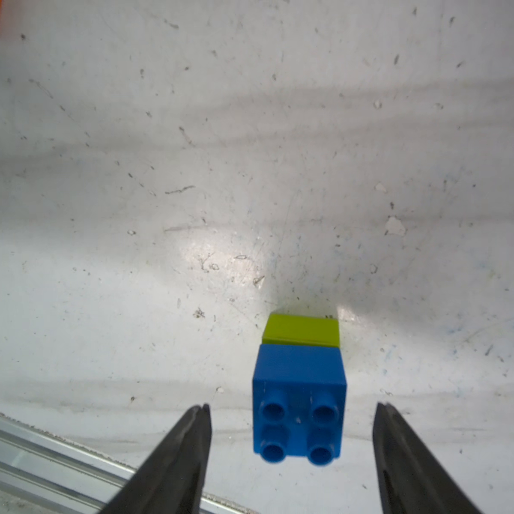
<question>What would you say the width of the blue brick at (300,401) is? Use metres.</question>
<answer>Roughly 0.031m.</answer>
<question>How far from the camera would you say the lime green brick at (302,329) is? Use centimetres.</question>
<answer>Roughly 12.2cm.</answer>
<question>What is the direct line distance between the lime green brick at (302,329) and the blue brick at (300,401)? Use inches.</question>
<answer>Roughly 1.2in.</answer>
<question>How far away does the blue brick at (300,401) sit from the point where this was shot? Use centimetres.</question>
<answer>Roughly 9.6cm.</answer>
